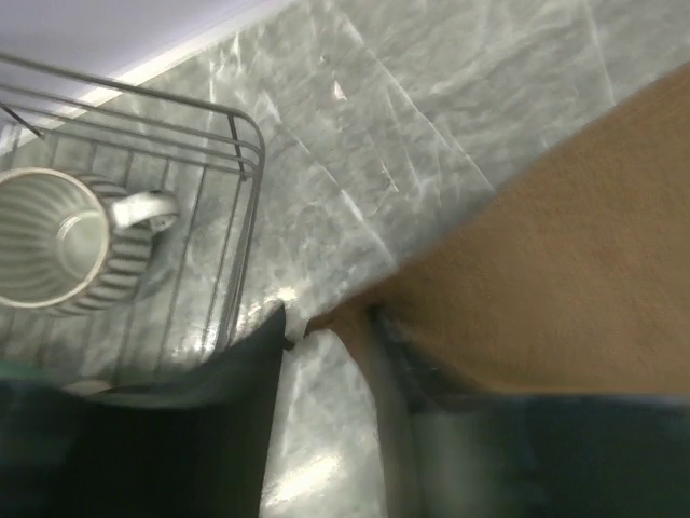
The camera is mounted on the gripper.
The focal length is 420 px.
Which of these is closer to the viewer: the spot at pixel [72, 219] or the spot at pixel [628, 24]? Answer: The spot at pixel [72, 219]
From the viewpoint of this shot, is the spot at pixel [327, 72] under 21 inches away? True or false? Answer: True
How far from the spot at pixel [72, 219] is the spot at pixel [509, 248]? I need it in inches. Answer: Approximately 13.5 inches
